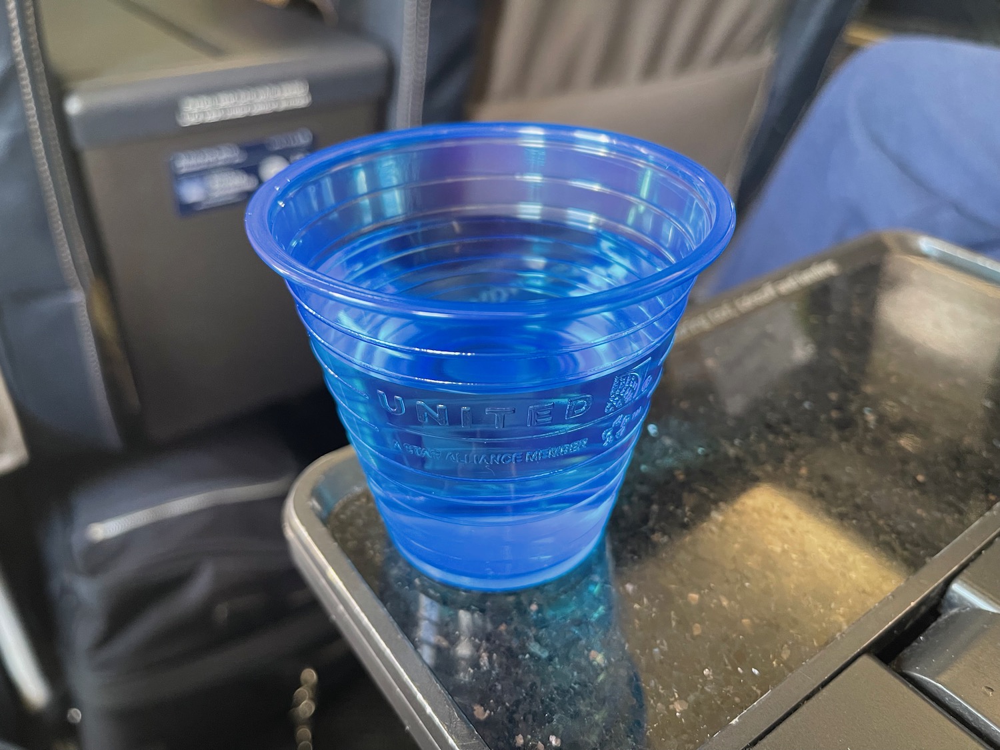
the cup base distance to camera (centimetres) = 25.1
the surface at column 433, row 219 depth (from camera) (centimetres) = 26.5
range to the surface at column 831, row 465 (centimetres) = 28.5
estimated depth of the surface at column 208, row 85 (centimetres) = 34.3
